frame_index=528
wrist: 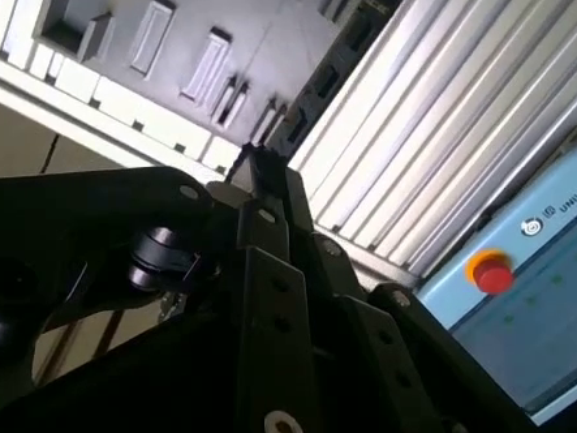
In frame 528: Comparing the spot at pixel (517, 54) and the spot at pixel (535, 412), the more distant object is the spot at pixel (535, 412).
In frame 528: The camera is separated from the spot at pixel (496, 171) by 453 millimetres.
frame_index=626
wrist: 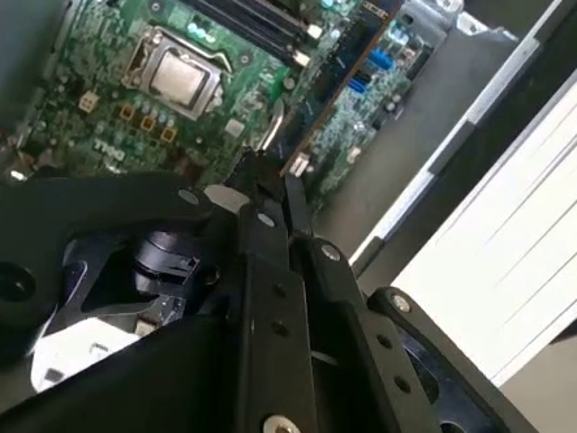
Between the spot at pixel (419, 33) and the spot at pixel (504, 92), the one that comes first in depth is the spot at pixel (504, 92).
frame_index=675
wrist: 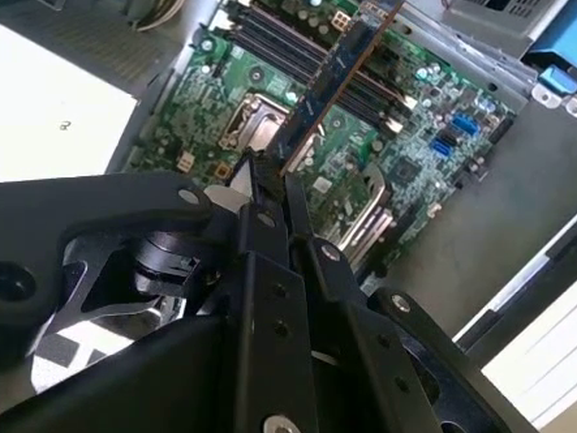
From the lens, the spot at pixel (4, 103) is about 257 millimetres away.
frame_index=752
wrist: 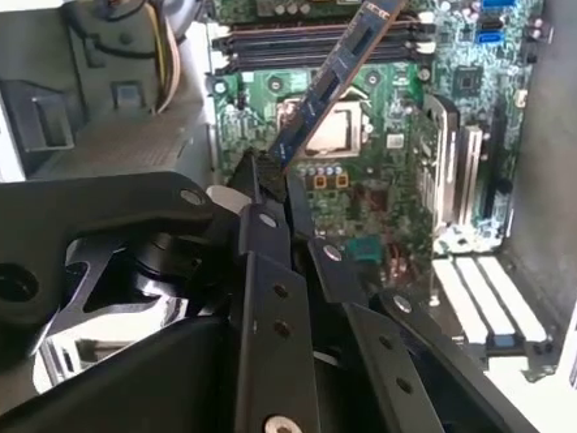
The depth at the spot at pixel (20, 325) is 63 millimetres.
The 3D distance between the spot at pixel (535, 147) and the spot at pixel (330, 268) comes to 347 millimetres.
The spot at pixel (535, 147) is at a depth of 409 millimetres.
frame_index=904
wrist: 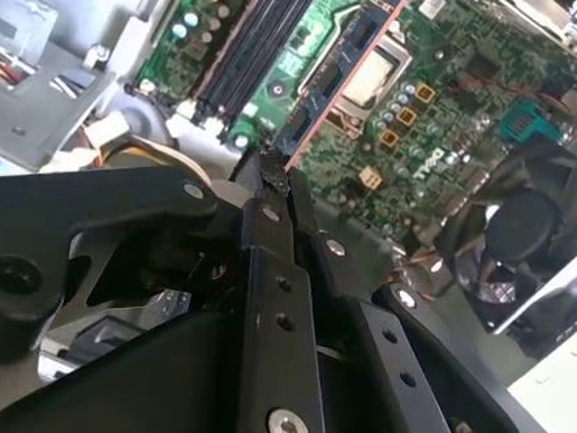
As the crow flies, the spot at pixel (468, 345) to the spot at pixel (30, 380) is 85 millimetres.
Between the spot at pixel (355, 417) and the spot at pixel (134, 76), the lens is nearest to the spot at pixel (355, 417).
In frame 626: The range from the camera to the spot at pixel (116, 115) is 405 millimetres.
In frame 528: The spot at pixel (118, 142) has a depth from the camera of 433 millimetres.
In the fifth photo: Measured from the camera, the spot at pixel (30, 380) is 66 millimetres away.
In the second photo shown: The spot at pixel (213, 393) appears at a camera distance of 74 millimetres.
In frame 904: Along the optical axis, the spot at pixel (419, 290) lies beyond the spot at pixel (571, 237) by 100 millimetres.
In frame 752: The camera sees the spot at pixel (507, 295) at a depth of 430 millimetres.
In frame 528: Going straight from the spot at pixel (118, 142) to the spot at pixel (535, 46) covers 344 millimetres.
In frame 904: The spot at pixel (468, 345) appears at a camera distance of 111 millimetres.
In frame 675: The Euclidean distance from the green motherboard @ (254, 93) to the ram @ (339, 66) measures 249 millimetres.
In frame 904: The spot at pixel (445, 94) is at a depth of 349 millimetres.
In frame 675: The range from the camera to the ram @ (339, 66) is 162 millimetres.
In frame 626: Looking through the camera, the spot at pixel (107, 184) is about 96 millimetres away.
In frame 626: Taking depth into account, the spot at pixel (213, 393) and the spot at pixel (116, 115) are 371 millimetres apart.
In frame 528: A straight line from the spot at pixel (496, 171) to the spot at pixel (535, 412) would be 270 millimetres long.
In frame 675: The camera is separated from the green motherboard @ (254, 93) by 402 millimetres.
